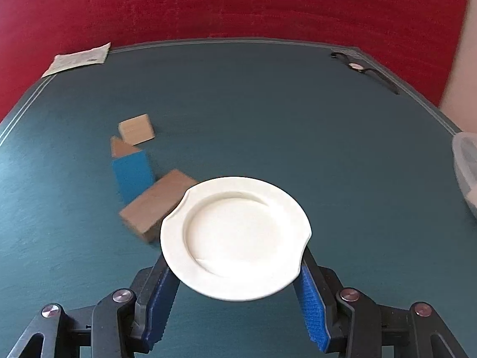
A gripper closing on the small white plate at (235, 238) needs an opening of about 0.062 meters.
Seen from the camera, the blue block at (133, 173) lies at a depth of 0.195 meters.
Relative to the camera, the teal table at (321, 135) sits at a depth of 0.278 meters.
